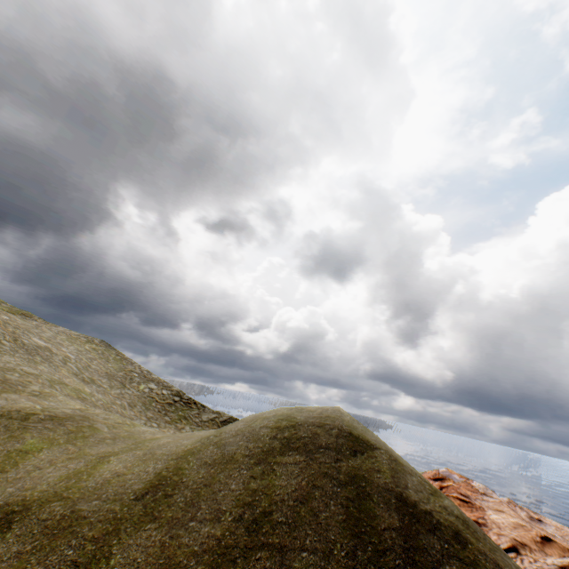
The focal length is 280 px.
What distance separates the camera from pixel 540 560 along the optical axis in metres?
13.1

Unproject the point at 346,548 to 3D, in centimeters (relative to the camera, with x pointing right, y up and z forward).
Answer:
(155, -662, 714)

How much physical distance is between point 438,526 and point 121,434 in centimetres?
1357

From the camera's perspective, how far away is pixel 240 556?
679cm

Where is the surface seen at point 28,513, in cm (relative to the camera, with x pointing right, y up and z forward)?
(-699, -624, 775)

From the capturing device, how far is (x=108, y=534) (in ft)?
23.5

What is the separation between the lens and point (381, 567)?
22.4ft

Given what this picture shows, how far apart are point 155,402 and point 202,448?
85.8 ft

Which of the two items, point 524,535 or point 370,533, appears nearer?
point 370,533

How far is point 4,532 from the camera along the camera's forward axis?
7.21 m

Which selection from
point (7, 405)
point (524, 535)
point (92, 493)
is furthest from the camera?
point (524, 535)

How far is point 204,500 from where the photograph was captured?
8.24 m

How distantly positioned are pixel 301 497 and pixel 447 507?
5233 mm

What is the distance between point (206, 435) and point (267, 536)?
5.86m

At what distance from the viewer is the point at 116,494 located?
8430 mm

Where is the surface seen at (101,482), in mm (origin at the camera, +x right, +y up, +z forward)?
(-5765, -6242, 8977)

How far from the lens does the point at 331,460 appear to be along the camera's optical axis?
9758mm

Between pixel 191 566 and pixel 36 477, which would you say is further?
pixel 36 477

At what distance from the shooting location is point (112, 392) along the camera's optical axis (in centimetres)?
2869

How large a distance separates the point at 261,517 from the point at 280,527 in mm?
561

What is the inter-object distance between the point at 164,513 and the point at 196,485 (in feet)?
3.59

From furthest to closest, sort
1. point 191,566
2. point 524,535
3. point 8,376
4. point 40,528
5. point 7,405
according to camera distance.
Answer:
1. point 8,376
2. point 524,535
3. point 7,405
4. point 40,528
5. point 191,566

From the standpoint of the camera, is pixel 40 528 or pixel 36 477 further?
pixel 36 477
